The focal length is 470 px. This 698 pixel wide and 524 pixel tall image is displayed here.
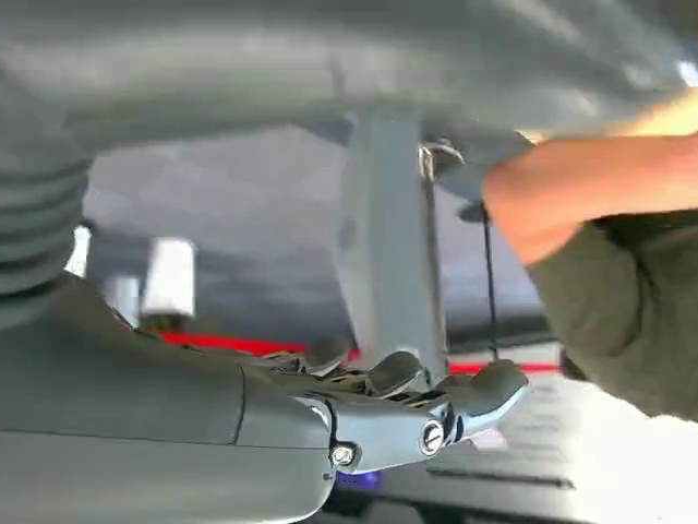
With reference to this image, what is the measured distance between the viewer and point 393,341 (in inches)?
46.13

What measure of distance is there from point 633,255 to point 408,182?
869mm

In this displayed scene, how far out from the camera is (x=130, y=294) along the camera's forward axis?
129.70 inches

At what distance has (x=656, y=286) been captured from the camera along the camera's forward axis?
548mm

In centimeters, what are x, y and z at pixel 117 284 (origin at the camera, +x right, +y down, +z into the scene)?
(-155.1, 15.1, 328.1)

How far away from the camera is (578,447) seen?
4339 millimetres

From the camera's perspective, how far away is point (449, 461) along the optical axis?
533.5cm

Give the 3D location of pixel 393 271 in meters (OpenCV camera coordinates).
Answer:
(0.120, 0.025, 1.257)

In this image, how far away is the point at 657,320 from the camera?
0.532 m

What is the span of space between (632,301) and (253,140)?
1538 millimetres

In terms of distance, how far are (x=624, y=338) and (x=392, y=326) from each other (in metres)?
0.698

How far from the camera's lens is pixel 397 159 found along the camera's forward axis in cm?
138.5

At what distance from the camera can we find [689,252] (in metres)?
0.544

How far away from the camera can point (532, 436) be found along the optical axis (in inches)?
184.70

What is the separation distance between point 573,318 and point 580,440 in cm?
457.2

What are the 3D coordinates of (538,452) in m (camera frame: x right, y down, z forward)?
(1.915, 1.927, 4.607)
